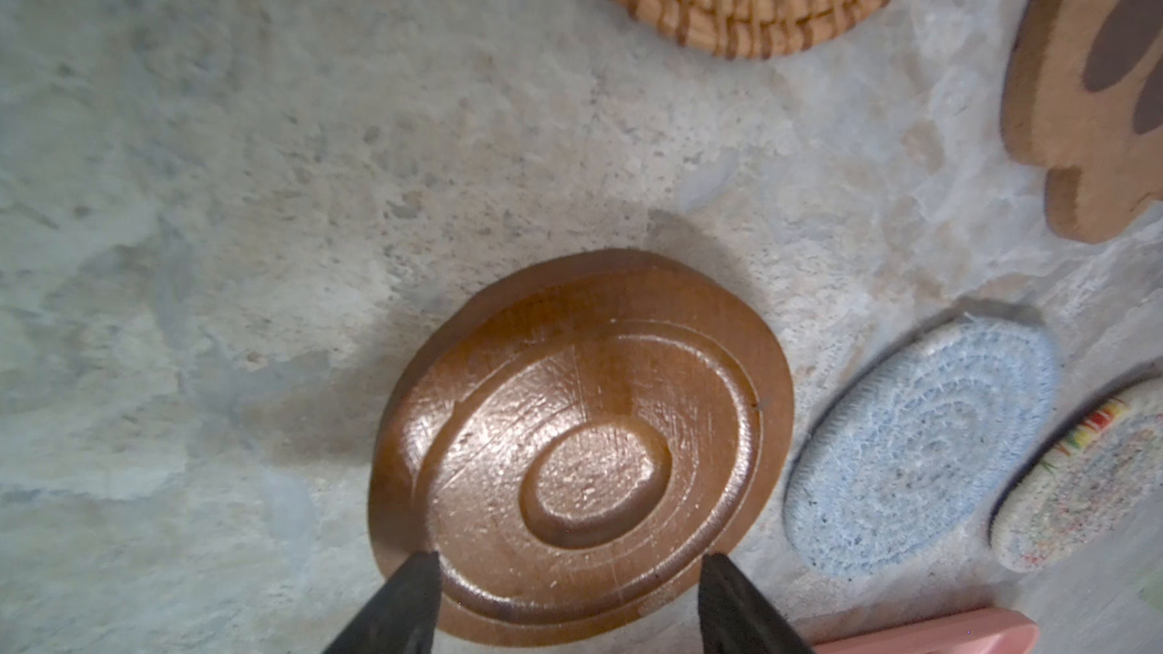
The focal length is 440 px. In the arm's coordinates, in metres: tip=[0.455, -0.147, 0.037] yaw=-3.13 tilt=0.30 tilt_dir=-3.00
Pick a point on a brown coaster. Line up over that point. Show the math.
Brown coaster: at (587, 423)
Going straight down, the gripper lands at: (551, 522)
Error right in the picture ≈ 0.009 m
Error up in the picture ≈ 0.026 m
Picture right, in the arm's axes = (cos(yaw), sin(yaw)) = (cos(-3.13), sin(-3.13)) = (-1.000, -0.012)
Picture up, in the arm's axes = (-sin(yaw), cos(yaw)) = (0.012, -1.000)
Move = error right × picture right + error up × picture up = 0.009 × (-1.000, -0.012) + 0.026 × (0.012, -1.000) = (-0.009, -0.026) m
Target = tip + move = (0.455, -0.147) + (-0.009, -0.026) = (0.446, -0.173) m
Length of the move = √((-0.009)² + (-0.026)²) = 0.028 m
Already lined up (within 0.02 m)? 0.028 ≥ 0.02, so no
